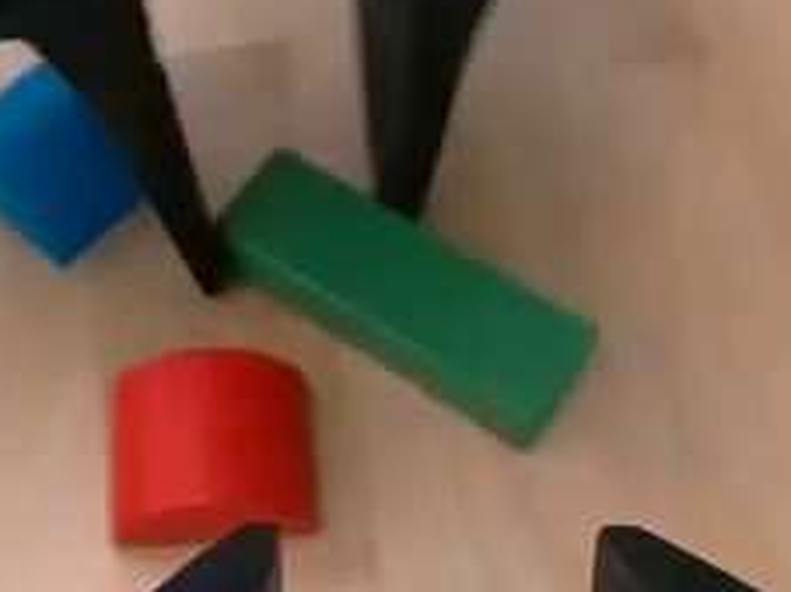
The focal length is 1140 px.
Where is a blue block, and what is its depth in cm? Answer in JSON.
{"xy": [29, 155], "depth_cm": 22.4}
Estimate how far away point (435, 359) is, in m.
0.209
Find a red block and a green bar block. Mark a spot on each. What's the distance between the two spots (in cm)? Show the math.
Red block: pixel (208, 404), depth ≈ 19.8 cm
Green bar block: pixel (355, 264), depth ≈ 21.7 cm
Difference in the image plane ≈ 3.7 cm
Depth difference = 21.7 − 19.8 = 1.9 cm
Straight-line distance = √(difference in the image plane² + depth difference²) = √(3.7² + 1.9²) = 4.2 cm
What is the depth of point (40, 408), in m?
0.221
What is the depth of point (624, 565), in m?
0.098
